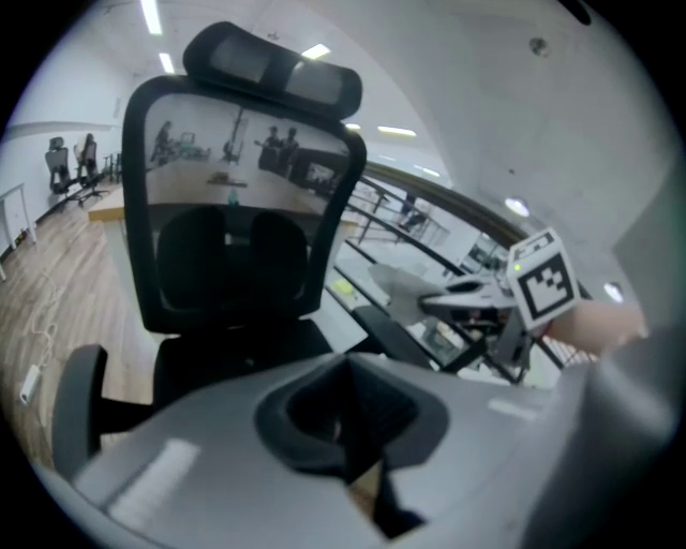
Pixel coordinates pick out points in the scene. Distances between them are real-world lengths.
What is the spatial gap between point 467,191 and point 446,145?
2.688 metres

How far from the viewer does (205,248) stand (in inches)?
9.64

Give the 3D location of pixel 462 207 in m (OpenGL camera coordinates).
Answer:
(0.393, 0.225, -0.445)

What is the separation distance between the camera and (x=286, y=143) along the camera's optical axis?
0.849ft

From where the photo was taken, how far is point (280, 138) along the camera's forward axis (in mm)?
248

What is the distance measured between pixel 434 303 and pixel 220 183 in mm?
402

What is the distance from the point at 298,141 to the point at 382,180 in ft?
1.582

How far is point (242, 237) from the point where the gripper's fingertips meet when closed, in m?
0.301

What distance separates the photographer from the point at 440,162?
11.551ft

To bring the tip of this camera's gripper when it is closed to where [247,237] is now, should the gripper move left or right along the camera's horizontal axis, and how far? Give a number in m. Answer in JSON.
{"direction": "left", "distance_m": 0.204}

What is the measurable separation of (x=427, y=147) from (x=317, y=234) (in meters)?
5.125

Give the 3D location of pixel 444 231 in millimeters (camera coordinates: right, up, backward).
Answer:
(3365, 1483, -4854)

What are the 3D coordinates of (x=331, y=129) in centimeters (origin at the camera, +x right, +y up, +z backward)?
(-3.0, 33.0, -29.0)

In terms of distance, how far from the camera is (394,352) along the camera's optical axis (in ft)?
1.004

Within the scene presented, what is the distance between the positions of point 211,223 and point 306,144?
0.811 ft

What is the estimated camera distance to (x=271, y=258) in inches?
13.27

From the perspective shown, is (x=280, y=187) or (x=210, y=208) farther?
(x=280, y=187)

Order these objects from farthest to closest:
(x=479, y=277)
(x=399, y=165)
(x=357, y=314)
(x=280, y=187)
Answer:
(x=399, y=165)
(x=357, y=314)
(x=280, y=187)
(x=479, y=277)

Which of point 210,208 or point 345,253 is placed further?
point 345,253

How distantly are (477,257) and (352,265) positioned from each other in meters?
4.483

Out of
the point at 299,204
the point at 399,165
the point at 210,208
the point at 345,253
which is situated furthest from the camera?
the point at 399,165

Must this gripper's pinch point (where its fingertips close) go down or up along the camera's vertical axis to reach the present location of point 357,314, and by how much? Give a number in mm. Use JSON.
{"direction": "down", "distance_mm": 41}

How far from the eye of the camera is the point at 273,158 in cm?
25.9

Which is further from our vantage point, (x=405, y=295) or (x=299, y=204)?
(x=299, y=204)

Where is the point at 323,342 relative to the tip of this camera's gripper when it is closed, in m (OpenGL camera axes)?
(-0.077, -0.161, -0.372)

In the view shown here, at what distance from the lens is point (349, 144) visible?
329mm

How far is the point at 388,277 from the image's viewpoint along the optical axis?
25.8 centimetres
